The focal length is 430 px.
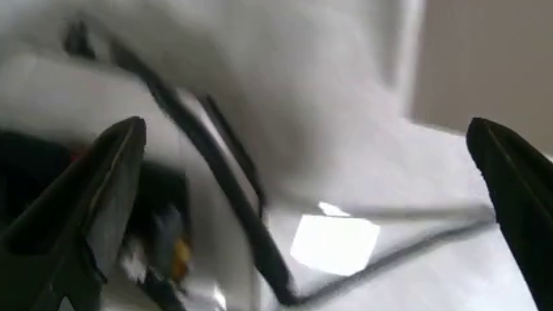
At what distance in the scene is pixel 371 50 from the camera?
74.5 cm

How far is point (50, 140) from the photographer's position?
0.525 metres

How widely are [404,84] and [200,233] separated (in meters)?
0.447

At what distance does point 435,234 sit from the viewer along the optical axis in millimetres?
785

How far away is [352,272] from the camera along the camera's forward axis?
80.4cm

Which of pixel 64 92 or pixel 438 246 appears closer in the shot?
pixel 64 92

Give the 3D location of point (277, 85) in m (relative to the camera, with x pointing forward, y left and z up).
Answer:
(0.759, -0.002, 0.125)

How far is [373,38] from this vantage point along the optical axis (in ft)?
2.433

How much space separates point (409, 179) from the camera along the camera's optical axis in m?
0.774

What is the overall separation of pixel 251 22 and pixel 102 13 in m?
0.264

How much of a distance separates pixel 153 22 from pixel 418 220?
0.594 meters

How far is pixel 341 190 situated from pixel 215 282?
0.329m

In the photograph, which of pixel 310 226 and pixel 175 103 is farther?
pixel 310 226

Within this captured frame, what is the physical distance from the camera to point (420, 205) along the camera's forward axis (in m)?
0.779

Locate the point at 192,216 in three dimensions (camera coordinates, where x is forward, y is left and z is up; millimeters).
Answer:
(529, 103, -74)

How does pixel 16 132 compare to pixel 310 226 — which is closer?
pixel 16 132

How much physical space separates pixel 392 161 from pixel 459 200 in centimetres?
14.1

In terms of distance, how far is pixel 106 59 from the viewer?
523 mm

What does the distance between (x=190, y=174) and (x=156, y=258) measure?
4.21 inches

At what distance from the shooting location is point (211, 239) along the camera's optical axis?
0.533 m

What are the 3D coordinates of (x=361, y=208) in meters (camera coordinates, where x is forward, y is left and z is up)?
(0.786, -0.155, -0.096)
